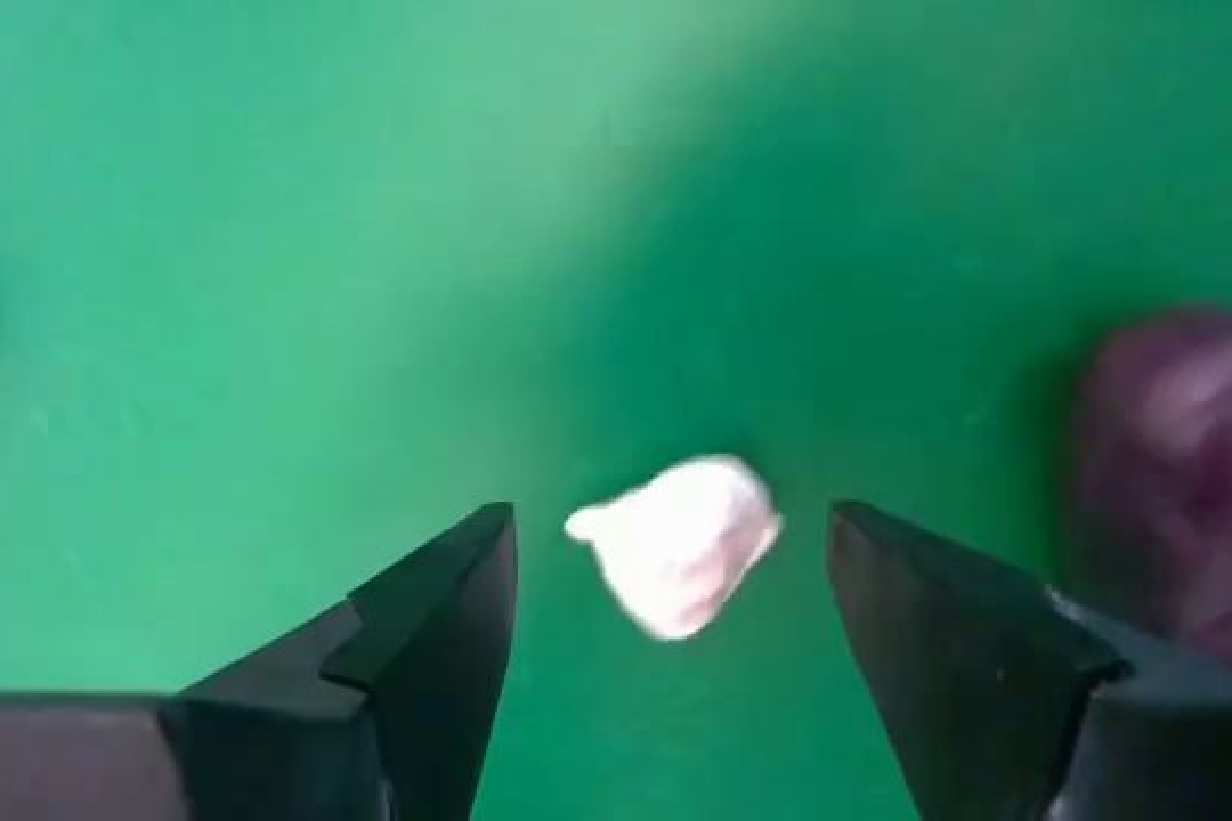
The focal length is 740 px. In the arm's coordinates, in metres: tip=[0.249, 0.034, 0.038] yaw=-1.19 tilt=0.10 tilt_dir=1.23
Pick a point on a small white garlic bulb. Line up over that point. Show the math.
Small white garlic bulb: at (678, 543)
Where the gripper would land: (667, 475)
Error right in the picture ≈ 0.002 m
Error up in the picture ≈ -0.009 m
Picture right, in the arm's axes = (cos(yaw), sin(yaw)) = (cos(-1.19), sin(-1.19)) = (0.372, -0.928)
Picture up, in the arm's axes = (-sin(yaw), cos(yaw)) = (0.928, 0.372)
Move = error right * picture right + error up * picture up = 0.002 * (0.372, -0.928) + (-0.009) * (0.928, 0.372) = (-0.008, -0.005) m
New position = tip + move = (0.249, 0.034) + (-0.008, -0.005) = (0.241, 0.029) m
Distance to move = sqrt((-0.008)^2 + (-0.005)^2) = 0.009 m
Lined up before the move (within 0.02 m)? 0.009 < 0.02, so yes
